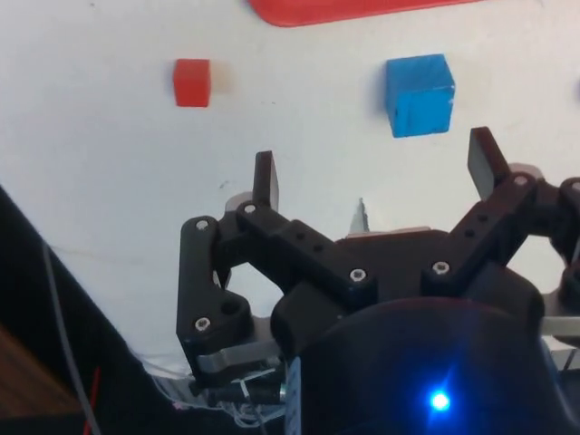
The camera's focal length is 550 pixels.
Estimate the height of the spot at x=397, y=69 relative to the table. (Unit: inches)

0.6

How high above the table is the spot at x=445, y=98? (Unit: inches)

2.0

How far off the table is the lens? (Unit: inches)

16.8

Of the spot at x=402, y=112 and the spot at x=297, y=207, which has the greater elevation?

spot at x=402, y=112

